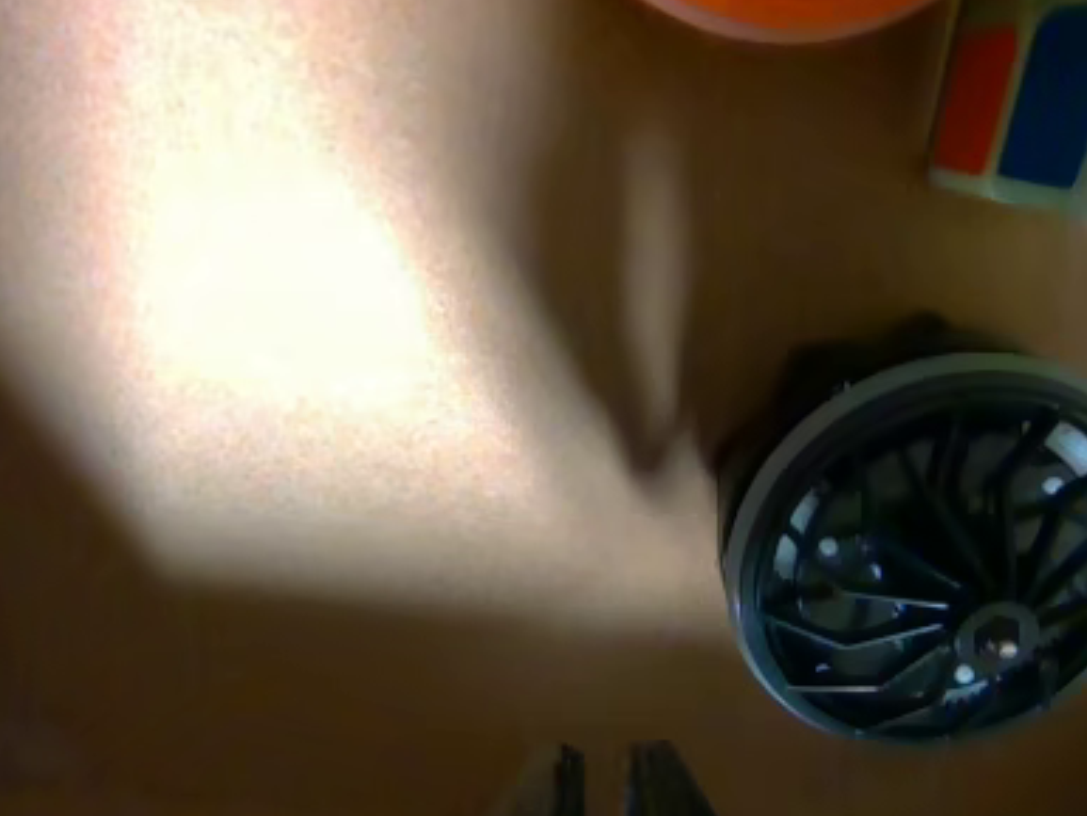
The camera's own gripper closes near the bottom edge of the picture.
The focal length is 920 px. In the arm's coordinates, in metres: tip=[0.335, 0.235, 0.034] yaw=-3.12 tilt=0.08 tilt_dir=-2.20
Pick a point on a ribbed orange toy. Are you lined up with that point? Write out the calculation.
Ribbed orange toy: at (772, 18)
Where the gripper would land: (585, 617)
Error right in the picture ~ 0.017 m
Error up in the picture ~ 0.076 m
Picture right, in the arm's axes = (cos(yaw), sin(yaw)) = (cos(-3.12), sin(-3.12)) = (-1.000, -0.022)
Picture up, in the arm's axes = (-sin(yaw), cos(yaw)) = (0.022, -1.000)
Move = error right * picture right + error up * picture up = 0.017 * (-1.000, -0.022) + 0.076 * (0.022, -1.000) = (-0.015, -0.076) m
Goal = tip + move = (0.335, 0.235) + (-0.015, -0.076) = (0.320, 0.159) m
Distance to move = sqrt((-0.015)**2 + (-0.076)**2) = 0.077 m
Lined up (within 0.02 m)? 0.077 >= 0.02, so no
